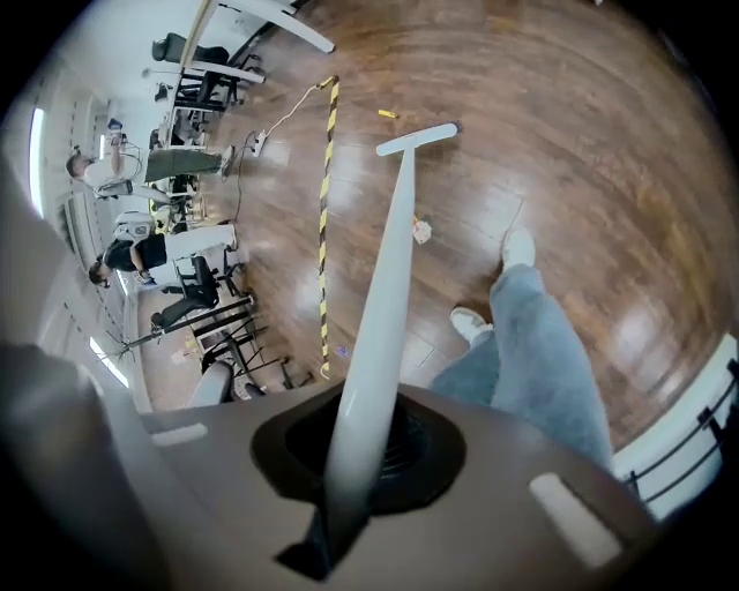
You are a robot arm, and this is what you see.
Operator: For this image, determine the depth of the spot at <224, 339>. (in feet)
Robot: 4.8
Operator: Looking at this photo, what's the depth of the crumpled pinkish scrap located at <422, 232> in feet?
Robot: 2.1
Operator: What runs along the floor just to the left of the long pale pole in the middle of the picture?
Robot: striped hazard tape
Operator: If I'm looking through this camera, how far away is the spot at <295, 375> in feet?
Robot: 5.7
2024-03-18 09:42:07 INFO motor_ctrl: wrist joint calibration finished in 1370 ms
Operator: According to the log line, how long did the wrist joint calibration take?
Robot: The wrist joint calibration took 1370 ms.
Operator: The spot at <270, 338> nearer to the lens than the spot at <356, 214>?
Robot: No
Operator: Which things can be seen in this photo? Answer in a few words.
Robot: people, office chairs, desks, floor tape, a long pale pole, a crumpled scrap
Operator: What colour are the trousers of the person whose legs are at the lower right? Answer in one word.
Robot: Blue
